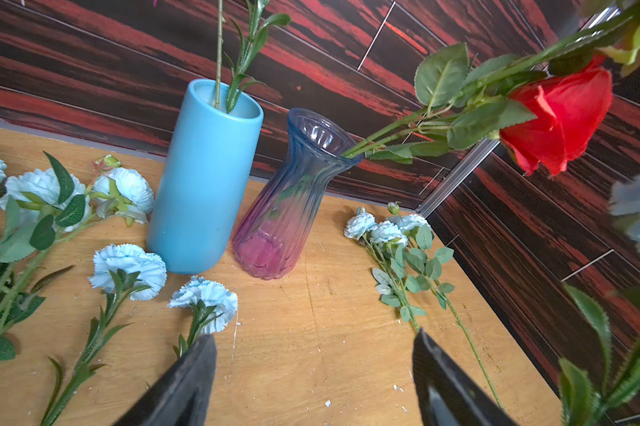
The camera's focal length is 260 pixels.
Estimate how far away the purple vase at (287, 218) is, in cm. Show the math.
True size ≈ 22.7 cm
Opposite edges: (261, 278), (331, 122)
Size in the image = √((331 − 261)² + (278 − 122)²) = 171 px
Depth = focal length × true size ÷ size in the image = 260 × 22.7 ÷ 171 = 34.5 cm
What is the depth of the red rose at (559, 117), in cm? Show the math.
True size ≈ 5.3 cm
Opposite edges: (544, 79), (576, 157)
Size in the image = √((576 − 544)² + (157 − 79)²) = 84 px
Depth = focal length × true size ÷ size in the image = 260 × 5.3 ÷ 84 = 16.4 cm
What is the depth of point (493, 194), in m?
0.71
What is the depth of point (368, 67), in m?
0.48
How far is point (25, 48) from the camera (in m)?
0.32
